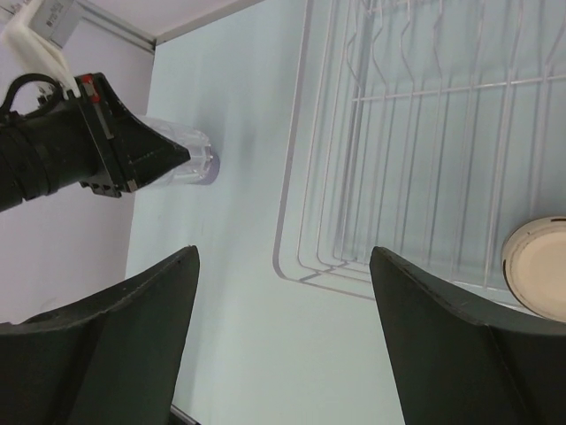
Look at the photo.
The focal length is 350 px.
Operator: Where does the dish rack located at (397, 116) sit laterally compared with the fingertips?
Robot: Right 0.130 meters
Operator: How far is the beige cup located at (536, 266) from the end effector fingertips?
Robot: Approx. 0.183 meters
